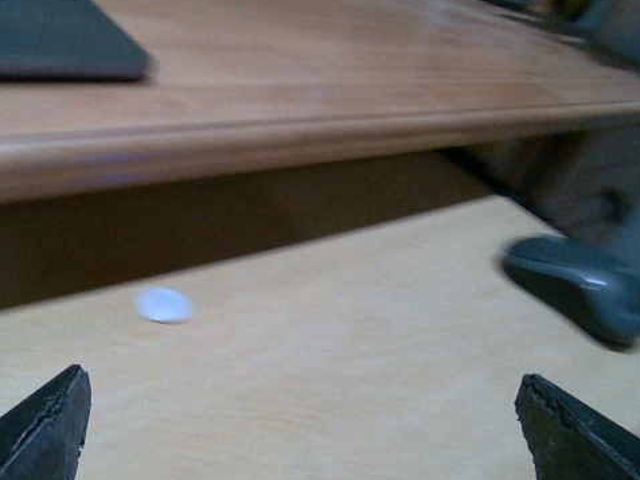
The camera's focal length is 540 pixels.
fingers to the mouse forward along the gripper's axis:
22.0 cm.
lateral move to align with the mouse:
19.7 cm right.
